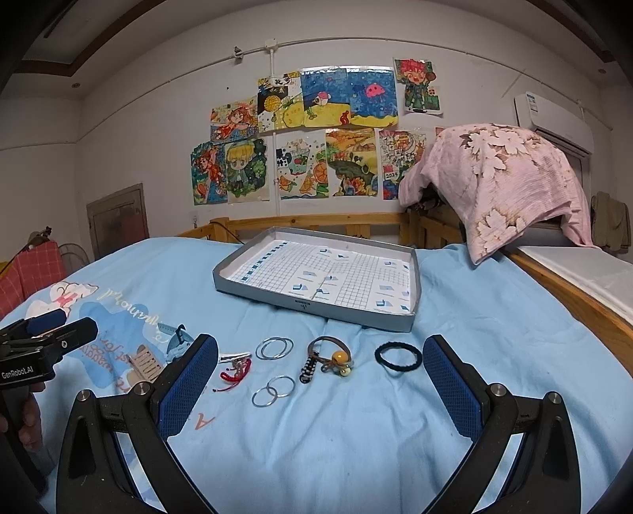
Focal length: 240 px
[request] am i right that the yellow bead at 342,356 is further from camera than the wooden bed rail at 316,223
Return a boolean.
[reply] false
[request] am i right that the spot at pixel 368,98 is further from camera than the spot at pixel 127,279
Return a boolean.
[reply] true
[request] am i right that the pink flowered cloth at 510,178 is further from camera than the spot at pixel 391,139
Return a boolean.
[reply] false
[request] am i right that the spot at pixel 227,448 is further from camera than the grey tray at 316,310
Return a boolean.
[reply] false
[request] am i right that the spot at pixel 490,255 is further from camera than the spot at pixel 381,148
Return a boolean.
[reply] false
[request] How far from the camera would you say the spot at pixel 371,456 is in cm?
[reply] 15
